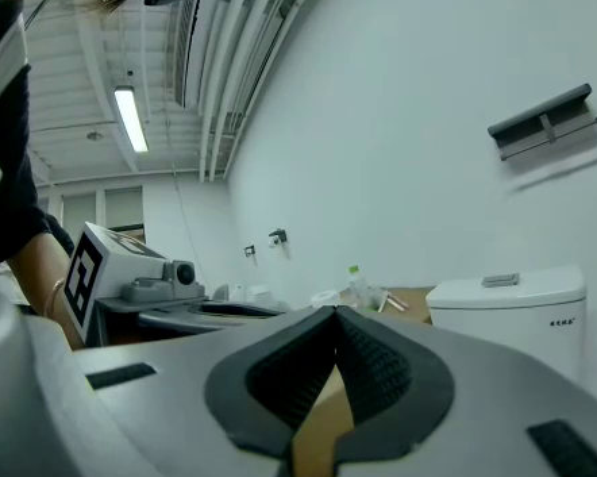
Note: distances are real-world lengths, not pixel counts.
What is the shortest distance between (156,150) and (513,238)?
4.103 meters

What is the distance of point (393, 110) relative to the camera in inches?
25.06

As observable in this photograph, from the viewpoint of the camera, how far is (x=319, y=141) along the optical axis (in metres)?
1.107

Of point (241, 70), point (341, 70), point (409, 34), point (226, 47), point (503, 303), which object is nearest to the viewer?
point (503, 303)

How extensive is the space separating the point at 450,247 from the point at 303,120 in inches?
45.56

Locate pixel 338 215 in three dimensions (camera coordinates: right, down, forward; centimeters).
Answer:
(21.4, -12.2, 108.3)

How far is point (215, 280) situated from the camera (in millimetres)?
3560

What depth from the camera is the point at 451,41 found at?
1.149 ft

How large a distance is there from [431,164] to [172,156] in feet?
12.613

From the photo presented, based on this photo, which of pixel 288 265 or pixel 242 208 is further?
pixel 242 208

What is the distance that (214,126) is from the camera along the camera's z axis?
2374mm

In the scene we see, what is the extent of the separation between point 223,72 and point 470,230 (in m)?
2.246

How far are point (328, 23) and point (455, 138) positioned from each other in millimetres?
1071

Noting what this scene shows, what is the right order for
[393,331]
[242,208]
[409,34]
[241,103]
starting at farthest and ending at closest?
[242,208] > [241,103] > [409,34] > [393,331]

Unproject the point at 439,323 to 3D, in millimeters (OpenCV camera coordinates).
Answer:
(336, 225, 423)

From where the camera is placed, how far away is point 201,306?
159 mm

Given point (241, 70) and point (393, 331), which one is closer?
point (393, 331)

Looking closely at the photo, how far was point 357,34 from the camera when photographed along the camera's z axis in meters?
0.666

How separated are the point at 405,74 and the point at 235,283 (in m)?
3.737

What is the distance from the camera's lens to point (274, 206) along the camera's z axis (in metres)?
1.868

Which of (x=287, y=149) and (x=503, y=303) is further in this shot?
(x=287, y=149)

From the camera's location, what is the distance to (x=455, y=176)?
0.501 meters

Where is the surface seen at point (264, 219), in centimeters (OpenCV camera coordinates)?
(-37.2, -19.8, 221.1)
